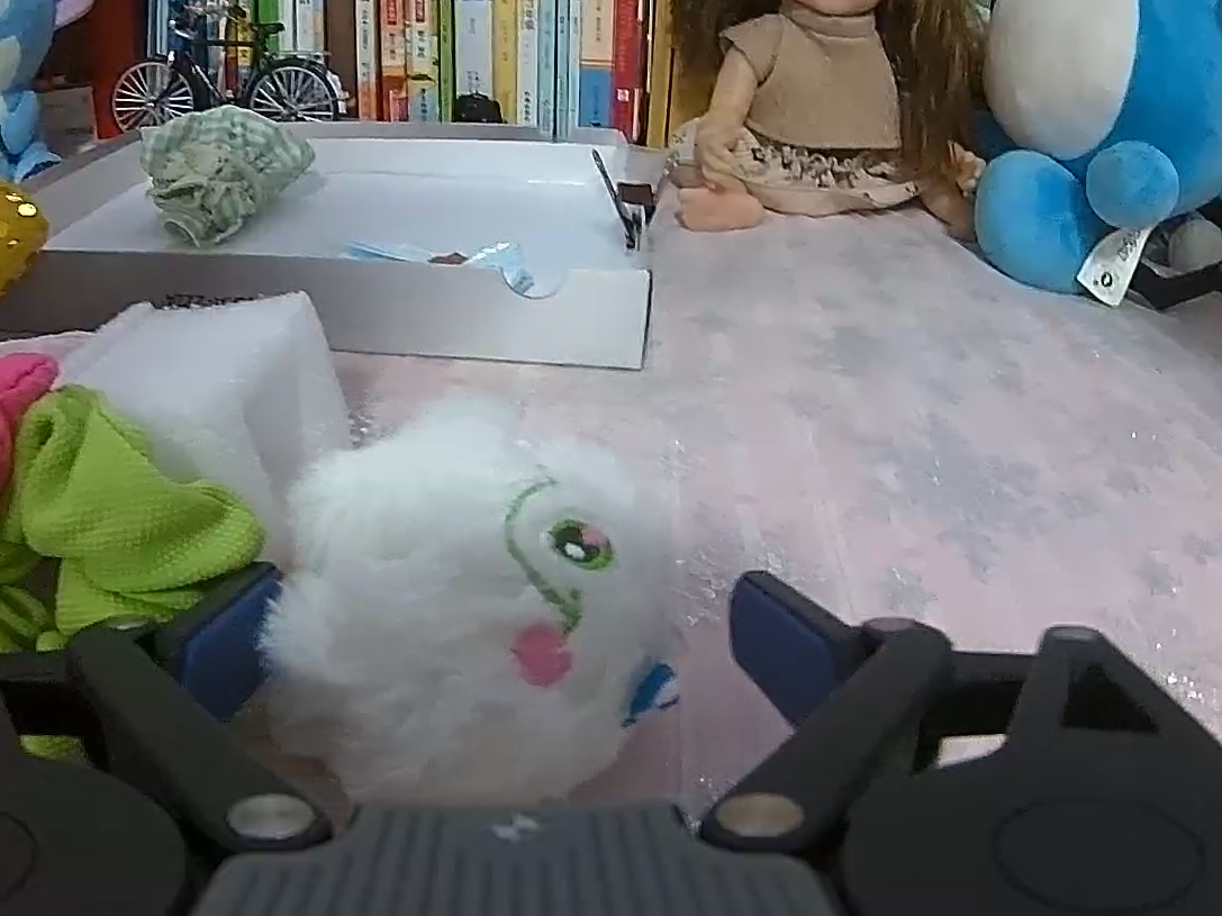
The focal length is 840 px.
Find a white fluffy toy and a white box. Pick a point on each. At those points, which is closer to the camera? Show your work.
White fluffy toy: pixel (469, 640), depth ≈ 11.8 cm
White box: pixel (431, 188), depth ≈ 44.8 cm
Compare the depths: 11.8 < 44.8
Closer to the camera: white fluffy toy
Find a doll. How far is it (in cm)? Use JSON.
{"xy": [838, 30], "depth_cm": 42.3}
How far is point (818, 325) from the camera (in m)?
0.318
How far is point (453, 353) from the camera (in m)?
0.279
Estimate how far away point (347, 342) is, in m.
0.279
